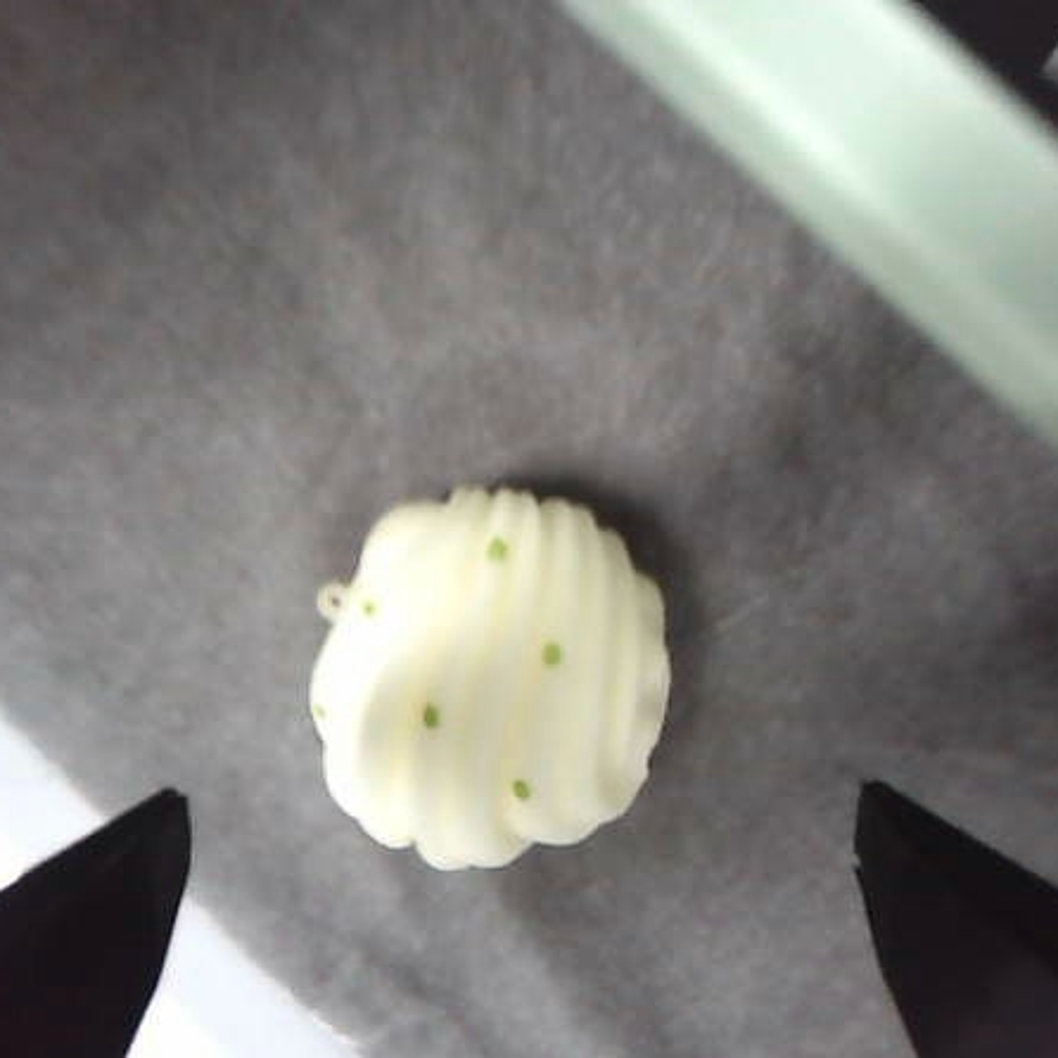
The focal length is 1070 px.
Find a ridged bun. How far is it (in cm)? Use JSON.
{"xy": [492, 674], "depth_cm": 15.0}
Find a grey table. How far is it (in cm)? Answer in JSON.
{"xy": [53, 359], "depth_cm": 18.1}
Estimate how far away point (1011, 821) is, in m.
0.165
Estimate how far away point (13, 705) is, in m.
0.187
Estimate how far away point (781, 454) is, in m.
0.166
